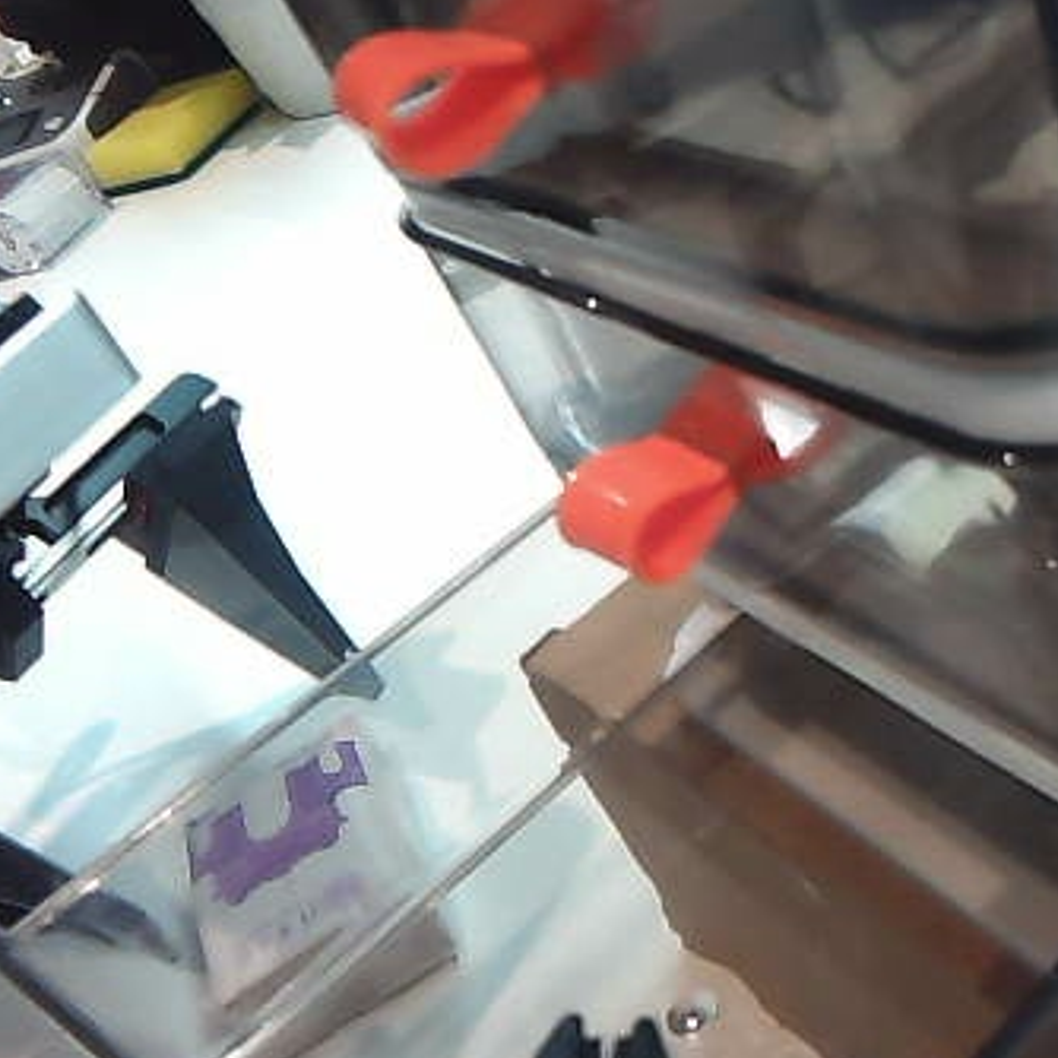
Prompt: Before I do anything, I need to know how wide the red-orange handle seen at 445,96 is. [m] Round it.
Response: I'd estimate 0.02 m.

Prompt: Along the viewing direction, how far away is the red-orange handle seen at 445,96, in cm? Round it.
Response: Depth: 13 cm.

